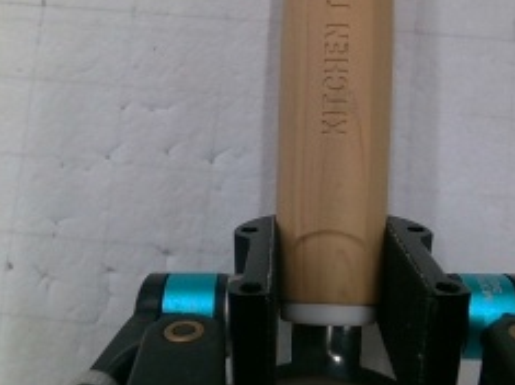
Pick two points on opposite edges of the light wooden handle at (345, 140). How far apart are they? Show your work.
Physical size ~ 2.0 cm
Edge pixels: (278, 138), (386, 142)
Apparent size = sqrt((386 - 278)**2 + (142 - 138)**2) = 108 px
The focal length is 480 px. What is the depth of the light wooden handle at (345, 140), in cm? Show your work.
Distance = focal length * physical size / apparent size = 480 * 2.0 / 108 = 8.9 cm
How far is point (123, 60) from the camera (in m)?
0.12
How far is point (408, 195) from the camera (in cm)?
11.5
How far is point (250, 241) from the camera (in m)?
0.09
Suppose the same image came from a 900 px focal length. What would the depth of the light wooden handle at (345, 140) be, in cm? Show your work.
Distance = focal length * physical size / apparent size = 900 * 2.0 / 108 = 16.7 cm
